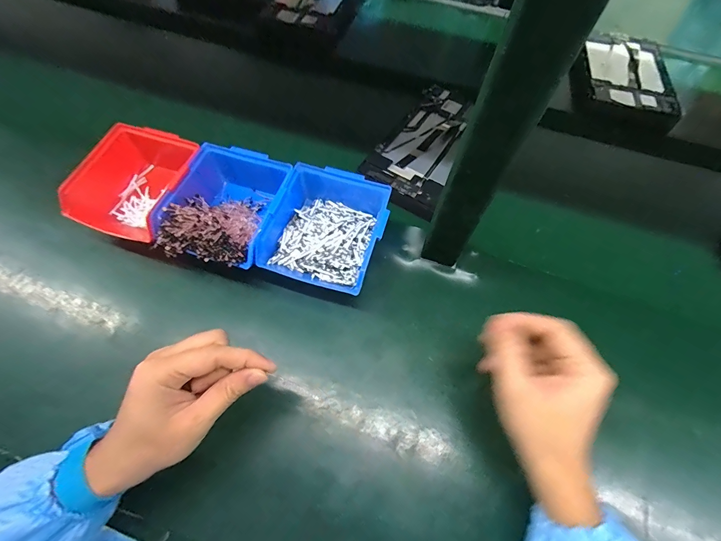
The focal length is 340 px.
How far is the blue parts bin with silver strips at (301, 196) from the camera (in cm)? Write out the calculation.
Opposite edges: (344, 170), (304, 283)
Physical size: about 14.3 cm
Size in the image = sqrt((344 - 304)^2 + (283 - 170)^2) = 120 px
Distance = focal length * physical size / size in the image = 340 * 14.3 / 120 = 40.5 cm
